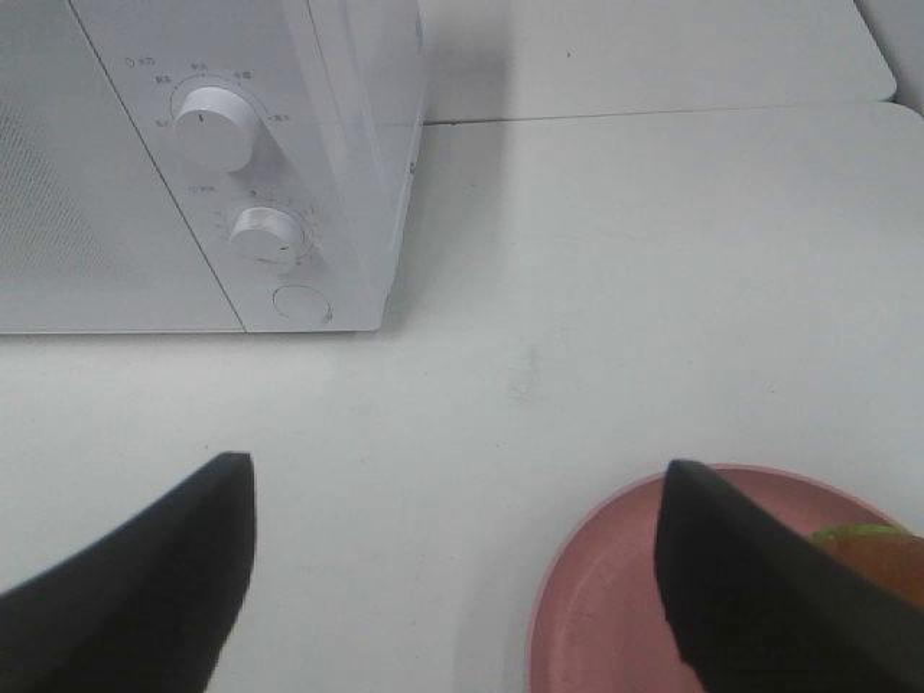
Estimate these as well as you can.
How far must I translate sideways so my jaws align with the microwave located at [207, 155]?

Maybe 5 inches to the left.

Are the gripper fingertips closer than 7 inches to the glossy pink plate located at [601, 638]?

No.

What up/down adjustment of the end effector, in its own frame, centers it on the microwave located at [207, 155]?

1 inch up in the wrist view.

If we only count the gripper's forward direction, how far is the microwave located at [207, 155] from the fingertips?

It's 10 inches.

